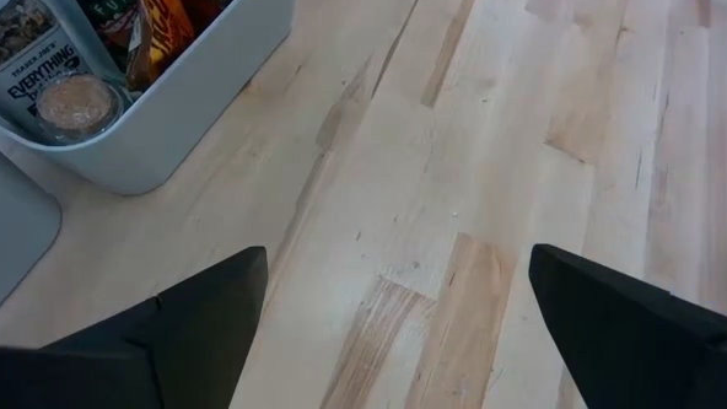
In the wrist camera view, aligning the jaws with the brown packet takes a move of 4.1 in left and 2.4 in up.
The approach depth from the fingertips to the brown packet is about 3.9 in.
